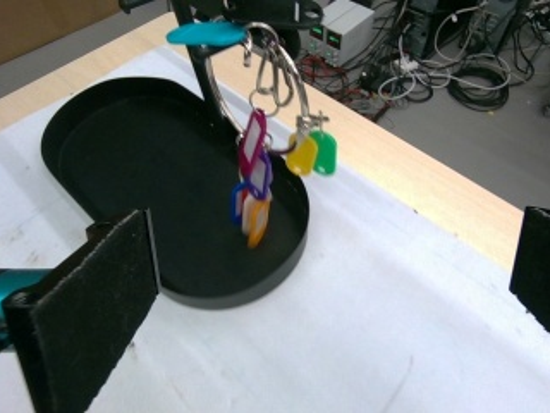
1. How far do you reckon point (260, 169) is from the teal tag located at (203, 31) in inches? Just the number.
3.7
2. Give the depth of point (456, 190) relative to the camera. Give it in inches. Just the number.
14.6
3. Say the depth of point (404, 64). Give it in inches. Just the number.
55.0
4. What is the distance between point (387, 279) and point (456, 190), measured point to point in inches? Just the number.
5.4
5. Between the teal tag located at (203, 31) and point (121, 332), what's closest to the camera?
point (121, 332)
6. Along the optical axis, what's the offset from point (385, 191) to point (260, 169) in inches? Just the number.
-3.9
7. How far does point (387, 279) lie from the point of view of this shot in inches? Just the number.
11.9
